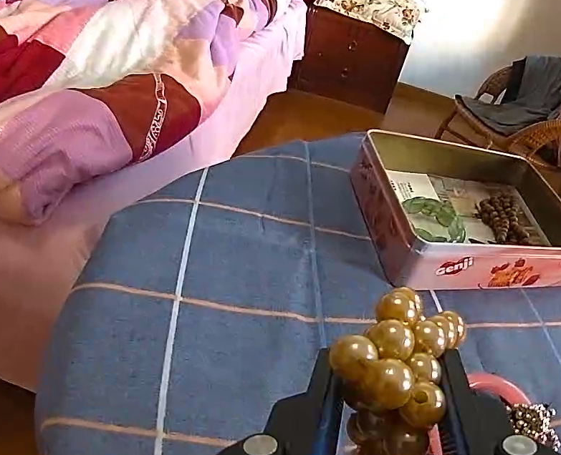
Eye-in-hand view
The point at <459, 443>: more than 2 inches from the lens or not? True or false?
True.
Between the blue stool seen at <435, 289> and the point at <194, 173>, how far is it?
I don't see a blue stool.
